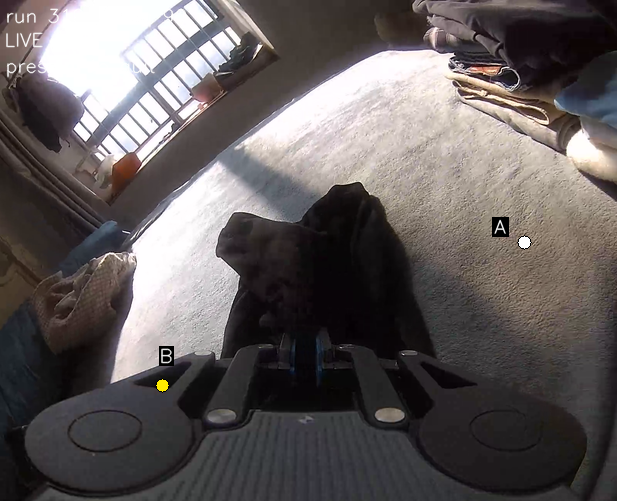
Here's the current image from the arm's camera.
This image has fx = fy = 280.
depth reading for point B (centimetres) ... 7
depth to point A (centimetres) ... 19
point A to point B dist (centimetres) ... 26
